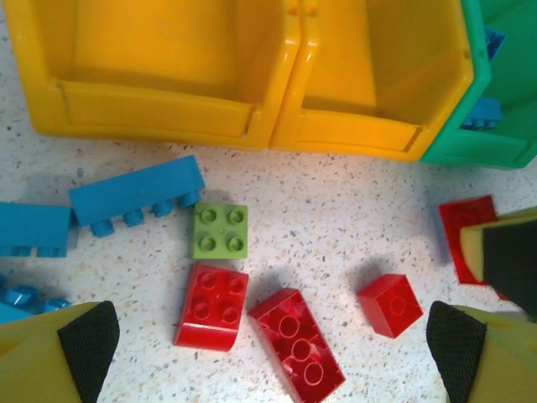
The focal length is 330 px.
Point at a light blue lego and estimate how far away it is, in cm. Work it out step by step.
Position in the image: (155, 186)
Opposite edges: (76, 216), (201, 178)
Apparent span = √((201 − 76)² + (216 − 178)²) = 131 px
True span ≈ 6.3 cm
Depth = focal length × true span ÷ apparent span = 330 × 6.3 ÷ 131 = 15.9 cm
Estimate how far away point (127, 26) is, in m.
0.204
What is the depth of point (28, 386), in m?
0.061
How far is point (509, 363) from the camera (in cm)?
6.3
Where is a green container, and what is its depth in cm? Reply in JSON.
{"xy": [508, 146], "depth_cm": 26.4}
